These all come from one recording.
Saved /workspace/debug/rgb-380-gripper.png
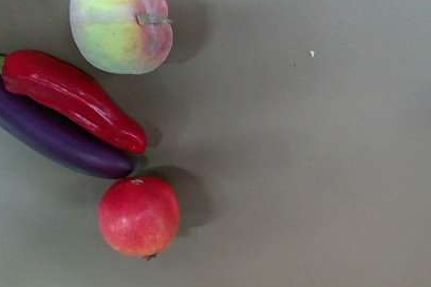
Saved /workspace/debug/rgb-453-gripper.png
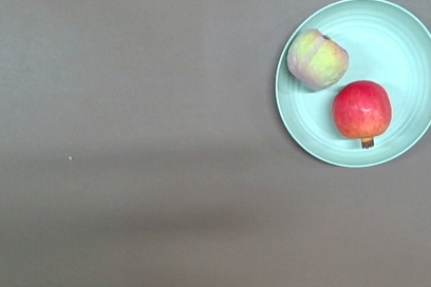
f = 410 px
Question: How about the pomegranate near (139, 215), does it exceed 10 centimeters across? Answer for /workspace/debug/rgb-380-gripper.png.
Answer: No.

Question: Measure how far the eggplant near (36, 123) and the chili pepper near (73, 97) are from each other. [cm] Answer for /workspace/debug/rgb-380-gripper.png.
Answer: That's roughly 3.8 centimeters.

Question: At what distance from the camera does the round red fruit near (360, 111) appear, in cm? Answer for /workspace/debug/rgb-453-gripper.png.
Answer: 51.2 centimeters, roughly.

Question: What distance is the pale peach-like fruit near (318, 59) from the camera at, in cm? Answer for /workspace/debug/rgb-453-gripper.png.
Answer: 50.8 centimeters.

